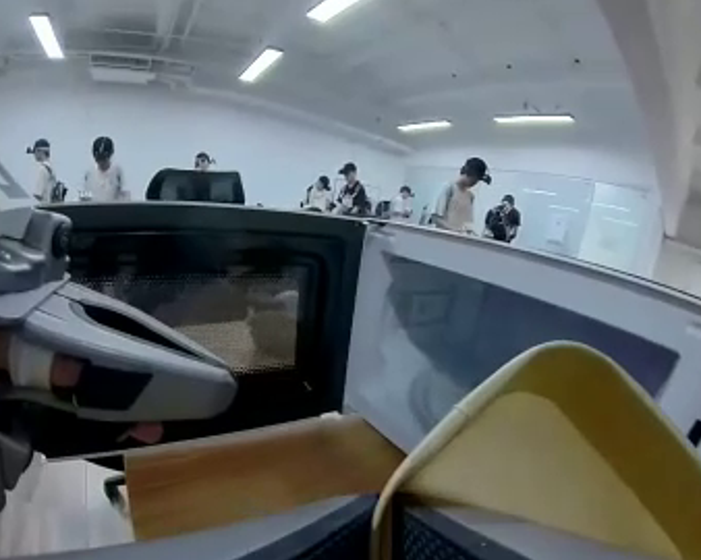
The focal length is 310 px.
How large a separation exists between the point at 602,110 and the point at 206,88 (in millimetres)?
6012

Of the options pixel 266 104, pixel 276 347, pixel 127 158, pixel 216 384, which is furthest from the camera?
pixel 266 104

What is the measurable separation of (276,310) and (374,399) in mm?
157

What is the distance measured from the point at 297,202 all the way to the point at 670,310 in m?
5.864

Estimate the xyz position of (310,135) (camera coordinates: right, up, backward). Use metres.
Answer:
(-0.748, 2.585, -5.553)

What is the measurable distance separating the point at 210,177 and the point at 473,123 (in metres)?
5.658

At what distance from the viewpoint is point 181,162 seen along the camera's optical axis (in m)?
4.782

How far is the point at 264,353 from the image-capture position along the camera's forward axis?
0.333 meters

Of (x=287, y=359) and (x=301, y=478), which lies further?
(x=287, y=359)

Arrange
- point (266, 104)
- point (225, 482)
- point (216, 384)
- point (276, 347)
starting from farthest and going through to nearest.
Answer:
1. point (266, 104)
2. point (276, 347)
3. point (225, 482)
4. point (216, 384)

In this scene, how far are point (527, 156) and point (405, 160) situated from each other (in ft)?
8.299

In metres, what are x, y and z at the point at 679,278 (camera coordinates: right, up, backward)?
(5.619, 0.311, -3.731)

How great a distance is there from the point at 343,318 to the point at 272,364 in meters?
0.094

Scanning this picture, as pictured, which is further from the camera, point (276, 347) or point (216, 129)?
point (216, 129)

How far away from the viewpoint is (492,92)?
4690 mm

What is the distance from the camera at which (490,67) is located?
4067 mm

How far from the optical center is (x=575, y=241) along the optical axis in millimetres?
4257

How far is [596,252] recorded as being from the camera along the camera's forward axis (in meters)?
4.034

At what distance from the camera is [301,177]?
564.3cm

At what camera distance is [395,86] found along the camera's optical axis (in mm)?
5305

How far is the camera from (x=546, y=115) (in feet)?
11.800

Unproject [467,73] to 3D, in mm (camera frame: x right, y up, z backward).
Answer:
(1728, 3347, -4440)

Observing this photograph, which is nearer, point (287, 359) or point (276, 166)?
point (287, 359)
